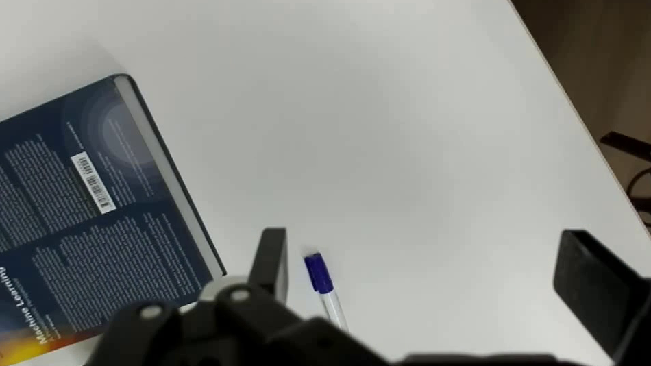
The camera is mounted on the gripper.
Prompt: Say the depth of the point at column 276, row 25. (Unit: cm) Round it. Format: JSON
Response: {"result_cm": 43}

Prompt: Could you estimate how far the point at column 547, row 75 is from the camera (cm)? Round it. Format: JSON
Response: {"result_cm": 43}

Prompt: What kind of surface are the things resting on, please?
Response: They are resting on a smooth white tabletop.

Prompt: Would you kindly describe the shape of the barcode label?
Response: The barcode label is a narrow rectangle.

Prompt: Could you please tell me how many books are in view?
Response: Just one book.

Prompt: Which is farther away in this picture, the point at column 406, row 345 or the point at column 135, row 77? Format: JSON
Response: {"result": "point at column 406, row 345"}

